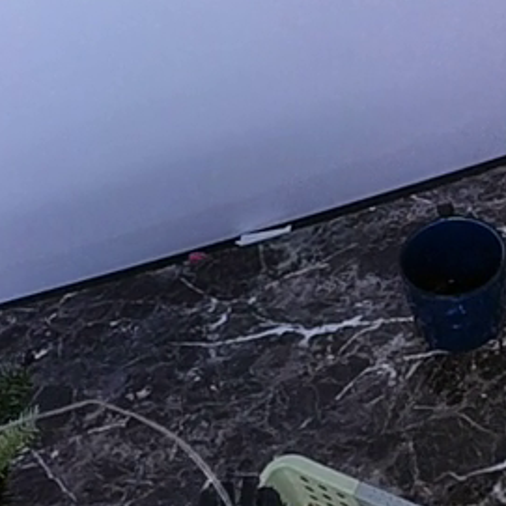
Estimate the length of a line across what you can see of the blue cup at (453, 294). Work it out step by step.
Real size ~ 11.3 cm
Endpoints: (453, 215), (453, 350)
Size in pixels = 350 - 215 = 135 px
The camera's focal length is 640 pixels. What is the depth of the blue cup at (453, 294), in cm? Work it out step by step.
Distance = focal length * real size / size in pixels = 640 * 11.3 / 135 = 53.6 cm
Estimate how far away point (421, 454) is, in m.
0.459
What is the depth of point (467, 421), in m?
0.465
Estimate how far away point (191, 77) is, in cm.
62.3
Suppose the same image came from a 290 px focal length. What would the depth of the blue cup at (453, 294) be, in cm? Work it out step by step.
Distance = focal length * real size / size in pixels = 290 * 11.3 / 135 = 24.3 cm
